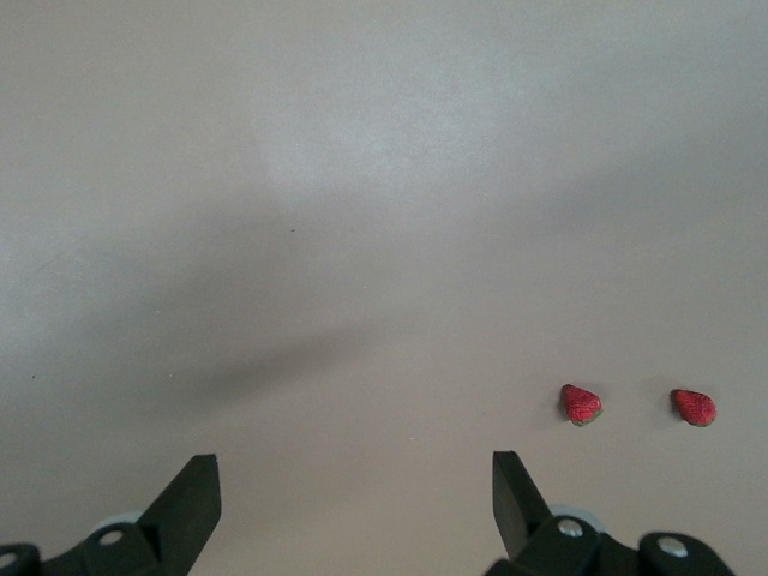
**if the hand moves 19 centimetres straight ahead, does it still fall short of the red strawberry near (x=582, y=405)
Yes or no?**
Yes

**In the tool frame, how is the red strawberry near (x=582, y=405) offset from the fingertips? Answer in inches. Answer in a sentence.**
Move the gripper 7.5 inches to the right, 2.9 inches down and 9.6 inches forward.

